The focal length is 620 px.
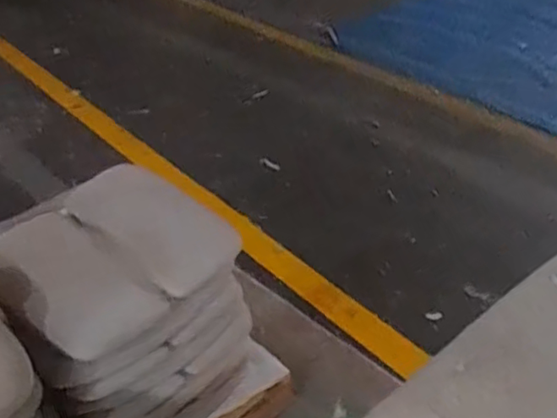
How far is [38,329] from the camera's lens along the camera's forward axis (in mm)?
1160

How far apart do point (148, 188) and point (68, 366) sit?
438 millimetres

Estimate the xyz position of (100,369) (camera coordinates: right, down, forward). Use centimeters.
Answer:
(-33.1, 29.7, 115.2)

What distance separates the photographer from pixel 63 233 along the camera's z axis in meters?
1.328

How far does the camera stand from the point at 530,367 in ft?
2.424

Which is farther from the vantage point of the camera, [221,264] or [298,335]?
[298,335]

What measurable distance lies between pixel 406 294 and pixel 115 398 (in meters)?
1.497

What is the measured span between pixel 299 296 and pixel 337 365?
26.1 cm

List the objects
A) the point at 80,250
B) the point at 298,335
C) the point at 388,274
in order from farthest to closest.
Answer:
the point at 388,274, the point at 298,335, the point at 80,250

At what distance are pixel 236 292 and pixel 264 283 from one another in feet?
2.076

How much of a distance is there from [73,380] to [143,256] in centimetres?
29.3

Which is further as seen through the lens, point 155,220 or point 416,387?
point 155,220

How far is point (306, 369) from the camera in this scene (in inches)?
68.22

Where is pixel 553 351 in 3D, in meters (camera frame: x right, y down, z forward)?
(0.329, 0.171, 0.755)

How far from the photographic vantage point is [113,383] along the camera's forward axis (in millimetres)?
1186

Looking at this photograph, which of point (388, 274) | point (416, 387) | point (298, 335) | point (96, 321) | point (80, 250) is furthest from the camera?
point (388, 274)

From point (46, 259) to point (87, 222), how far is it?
0.120 metres

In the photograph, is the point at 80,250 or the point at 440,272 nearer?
the point at 80,250

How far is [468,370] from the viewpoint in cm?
74.4

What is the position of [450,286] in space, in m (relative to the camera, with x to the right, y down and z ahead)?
(0.680, 0.307, 2.491)

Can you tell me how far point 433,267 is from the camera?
248.1 centimetres

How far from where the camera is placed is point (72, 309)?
4.000ft

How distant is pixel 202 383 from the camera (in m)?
1.376
